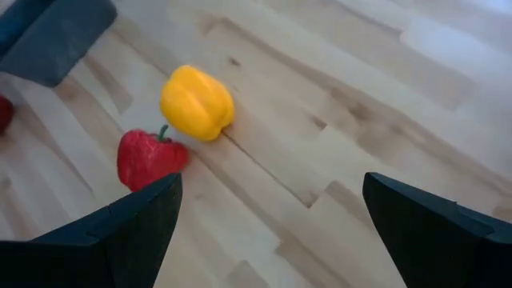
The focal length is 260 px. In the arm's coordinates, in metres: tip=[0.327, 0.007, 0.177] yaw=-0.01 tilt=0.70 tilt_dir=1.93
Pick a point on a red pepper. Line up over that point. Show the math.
Red pepper: pixel (152, 156)
Going straight down, the gripper lands at: (314, 210)
Gap right in the image ≈ -0.163 m
Gap up in the image ≈ 0.054 m
Image right, in the arm's axes = (cos(yaw), sin(yaw)) = (cos(-0.01), sin(-0.01)) = (1.000, -0.010)
Image up, in the arm's axes = (-sin(yaw), cos(yaw)) = (0.010, 1.000)
Move = gap right × image right + gap up × image up = -0.163 × (1.000, -0.010) + 0.054 × (0.010, 1.000) = (-0.162, 0.056) m
Goal = tip + move = (0.327, 0.007) + (-0.162, 0.056) = (0.165, 0.063) m
Distance to move = √((-0.162)² + 0.056²) = 0.171 m
Lined up before moving (within 0.02 m)? 0.171 ≥ 0.02, so no
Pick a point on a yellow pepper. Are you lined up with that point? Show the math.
Yellow pepper: pixel (196, 101)
Going straight down, the gripper lands at: (314, 210)
Gap right in the image ≈ -0.110 m
Gap up in the image ≈ 0.109 m
Image right, in the arm's axes = (cos(yaw), sin(yaw)) = (cos(-0.01), sin(-0.01)) = (1.000, -0.010)
Image up, in the arm's axes = (-sin(yaw), cos(yaw)) = (0.010, 1.000)
Move = gap right × image right + gap up × image up = -0.110 × (1.000, -0.010) + 0.109 × (0.010, 1.000) = (-0.109, 0.110) m
Goal = tip + move = (0.327, 0.007) + (-0.109, 0.110) = (0.218, 0.117) m
Distance to move = √((-0.109)² + 0.110²) = 0.155 m
Lined up (within 0.02 m)? 0.155 ≥ 0.02, so no
